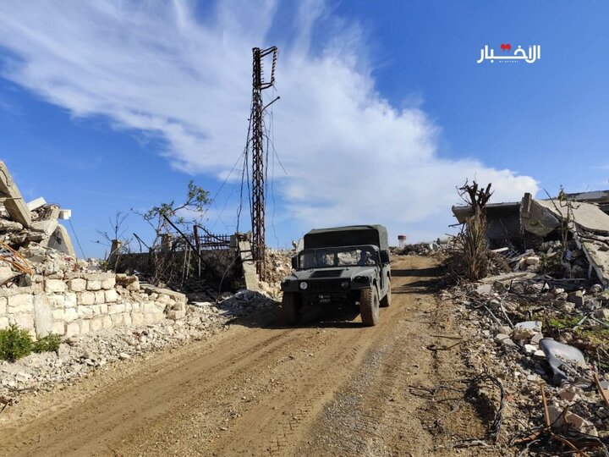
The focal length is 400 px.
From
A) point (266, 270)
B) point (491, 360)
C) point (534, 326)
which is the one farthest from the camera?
point (266, 270)

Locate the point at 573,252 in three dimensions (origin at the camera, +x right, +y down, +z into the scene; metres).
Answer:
(7.94, 0.71, 11.78)

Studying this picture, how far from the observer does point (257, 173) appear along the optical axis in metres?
14.8

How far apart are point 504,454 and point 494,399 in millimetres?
1065

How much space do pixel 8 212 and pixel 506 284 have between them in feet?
49.2

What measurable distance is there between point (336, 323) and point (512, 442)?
17.8ft

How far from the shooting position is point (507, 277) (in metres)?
12.3

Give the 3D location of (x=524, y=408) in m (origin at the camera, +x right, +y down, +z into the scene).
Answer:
(2.43, 1.98, 4.40)

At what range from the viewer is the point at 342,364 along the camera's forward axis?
6.18m

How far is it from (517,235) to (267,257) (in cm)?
1100

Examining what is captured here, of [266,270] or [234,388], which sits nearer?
[234,388]

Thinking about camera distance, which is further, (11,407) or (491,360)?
(491,360)

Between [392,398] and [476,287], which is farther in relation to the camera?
[476,287]

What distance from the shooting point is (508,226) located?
724 inches

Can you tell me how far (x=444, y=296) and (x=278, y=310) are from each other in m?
4.73

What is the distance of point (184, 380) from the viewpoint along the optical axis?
5949 millimetres

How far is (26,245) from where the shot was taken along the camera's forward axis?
12.2 meters

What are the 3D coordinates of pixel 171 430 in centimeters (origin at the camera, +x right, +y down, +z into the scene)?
(-144, 218, 431)

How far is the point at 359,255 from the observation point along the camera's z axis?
32.6ft

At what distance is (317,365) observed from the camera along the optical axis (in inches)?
245

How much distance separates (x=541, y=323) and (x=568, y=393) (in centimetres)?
325

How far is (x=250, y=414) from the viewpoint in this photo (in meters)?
4.59

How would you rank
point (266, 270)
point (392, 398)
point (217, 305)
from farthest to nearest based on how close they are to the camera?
point (266, 270)
point (217, 305)
point (392, 398)
